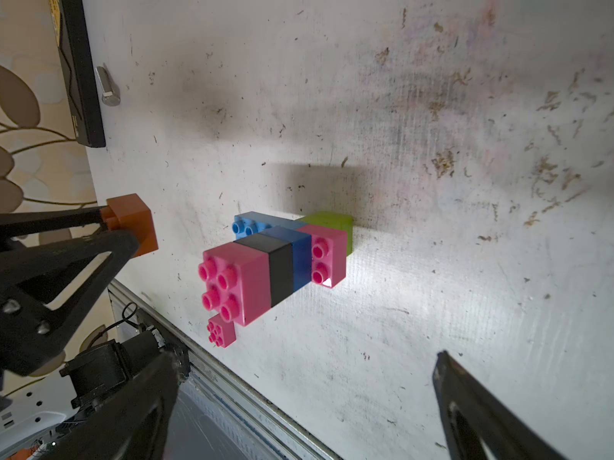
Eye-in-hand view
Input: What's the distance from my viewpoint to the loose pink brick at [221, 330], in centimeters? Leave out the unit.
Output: 33.9
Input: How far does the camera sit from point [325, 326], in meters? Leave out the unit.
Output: 0.251
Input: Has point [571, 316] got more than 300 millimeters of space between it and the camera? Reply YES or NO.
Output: NO
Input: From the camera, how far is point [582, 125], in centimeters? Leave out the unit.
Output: 12.3
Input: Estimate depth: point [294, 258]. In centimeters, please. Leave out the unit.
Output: 16.0
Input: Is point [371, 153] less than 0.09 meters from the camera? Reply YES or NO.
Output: NO
